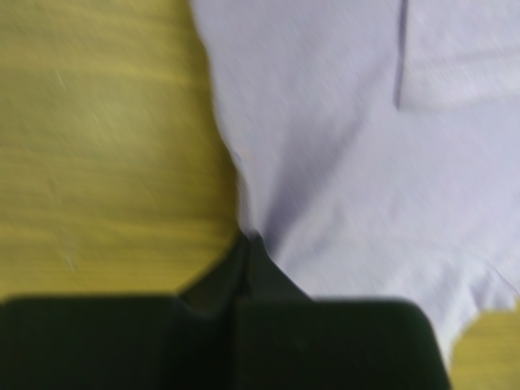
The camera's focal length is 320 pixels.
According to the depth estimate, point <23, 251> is 15.2 centimetres from the camera.
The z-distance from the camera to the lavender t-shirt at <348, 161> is 15.3 centimetres.
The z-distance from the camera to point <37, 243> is 15.1 centimetres.
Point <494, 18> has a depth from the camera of 13.0 centimetres.
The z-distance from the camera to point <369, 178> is 16.0 centimetres.
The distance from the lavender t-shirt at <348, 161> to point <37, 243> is 15.5 centimetres.
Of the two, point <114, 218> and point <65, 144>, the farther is point <114, 218>.
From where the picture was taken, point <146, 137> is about 13.4 centimetres away.
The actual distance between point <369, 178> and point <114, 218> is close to 12.6 centimetres.
